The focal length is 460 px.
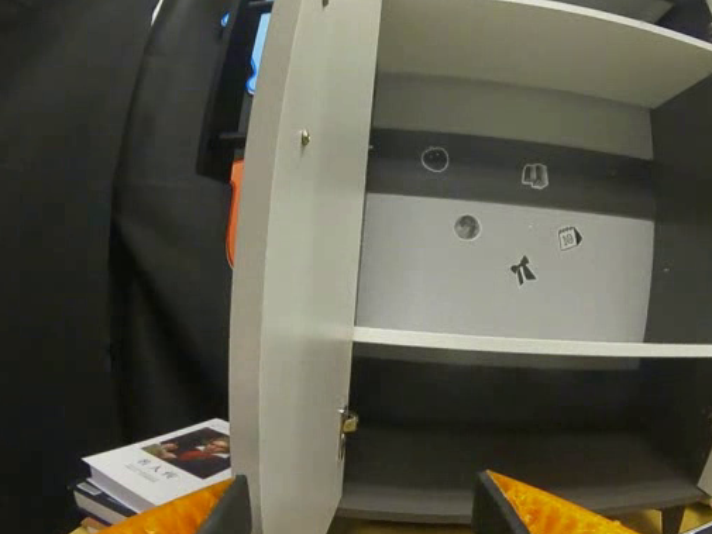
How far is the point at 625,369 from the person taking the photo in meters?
0.63

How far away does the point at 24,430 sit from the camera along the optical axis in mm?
616

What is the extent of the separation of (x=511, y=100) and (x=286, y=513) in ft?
2.41

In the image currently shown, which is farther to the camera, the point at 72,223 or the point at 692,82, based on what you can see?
the point at 72,223

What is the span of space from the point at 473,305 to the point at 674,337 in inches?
13.04

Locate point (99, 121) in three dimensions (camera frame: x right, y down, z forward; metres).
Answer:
(-0.550, -0.357, 0.806)

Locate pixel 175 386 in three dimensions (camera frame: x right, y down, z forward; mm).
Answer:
(-389, 286, 878)

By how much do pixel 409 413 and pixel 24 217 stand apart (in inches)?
30.95

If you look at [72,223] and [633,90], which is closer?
[633,90]

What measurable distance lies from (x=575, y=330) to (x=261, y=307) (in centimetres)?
64.3

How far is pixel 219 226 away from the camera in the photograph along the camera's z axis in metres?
0.86

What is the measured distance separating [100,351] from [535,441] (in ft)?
2.75

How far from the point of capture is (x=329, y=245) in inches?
12.03

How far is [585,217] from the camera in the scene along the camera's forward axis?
66.9 centimetres

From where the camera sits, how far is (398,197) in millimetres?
712

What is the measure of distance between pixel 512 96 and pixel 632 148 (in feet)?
0.78

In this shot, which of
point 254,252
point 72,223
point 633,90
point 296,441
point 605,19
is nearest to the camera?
point 254,252

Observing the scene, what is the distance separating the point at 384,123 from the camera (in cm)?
71.7

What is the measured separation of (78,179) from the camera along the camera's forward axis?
0.77 meters

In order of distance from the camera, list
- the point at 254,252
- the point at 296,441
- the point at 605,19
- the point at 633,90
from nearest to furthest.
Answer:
1. the point at 254,252
2. the point at 296,441
3. the point at 605,19
4. the point at 633,90

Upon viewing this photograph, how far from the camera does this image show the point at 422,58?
25.64 inches

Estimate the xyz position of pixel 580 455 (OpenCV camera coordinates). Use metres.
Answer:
(0.310, 0.296, 0.518)

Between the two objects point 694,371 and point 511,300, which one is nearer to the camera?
point 694,371
